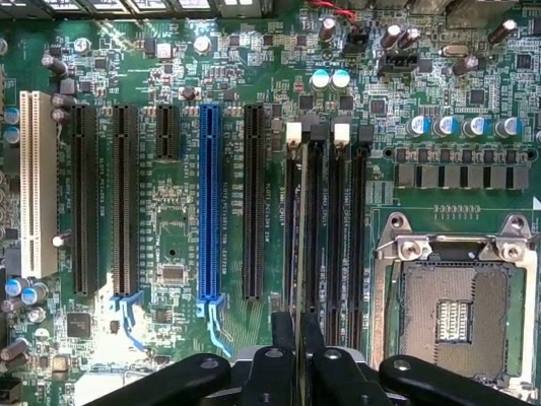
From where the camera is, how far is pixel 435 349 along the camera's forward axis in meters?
0.19

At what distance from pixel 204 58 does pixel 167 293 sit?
11.5 cm

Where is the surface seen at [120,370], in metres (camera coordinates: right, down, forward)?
(-0.075, 0.084, 0.196)

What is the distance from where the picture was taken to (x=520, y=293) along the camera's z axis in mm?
189

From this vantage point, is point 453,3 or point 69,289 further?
point 69,289

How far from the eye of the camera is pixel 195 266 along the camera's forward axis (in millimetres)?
194

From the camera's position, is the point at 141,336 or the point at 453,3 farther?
the point at 141,336

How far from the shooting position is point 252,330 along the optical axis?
19.4cm

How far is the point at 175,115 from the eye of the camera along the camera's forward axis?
7.22 inches

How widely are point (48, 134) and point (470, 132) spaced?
195 millimetres

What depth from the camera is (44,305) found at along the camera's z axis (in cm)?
19.6

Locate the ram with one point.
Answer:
(301,260)

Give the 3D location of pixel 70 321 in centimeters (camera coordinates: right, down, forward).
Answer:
(-9.9, 5.9, 19.5)

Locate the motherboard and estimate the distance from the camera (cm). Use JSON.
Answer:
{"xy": [172, 78], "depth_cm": 19.0}

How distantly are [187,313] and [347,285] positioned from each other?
7.9cm

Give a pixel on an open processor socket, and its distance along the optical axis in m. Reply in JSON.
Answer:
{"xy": [452, 315], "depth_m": 0.189}

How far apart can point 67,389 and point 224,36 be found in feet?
0.63

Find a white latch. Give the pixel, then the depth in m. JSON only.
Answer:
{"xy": [293, 133], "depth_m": 0.172}

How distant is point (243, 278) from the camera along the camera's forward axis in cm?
18.6

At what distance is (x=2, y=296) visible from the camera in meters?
0.19
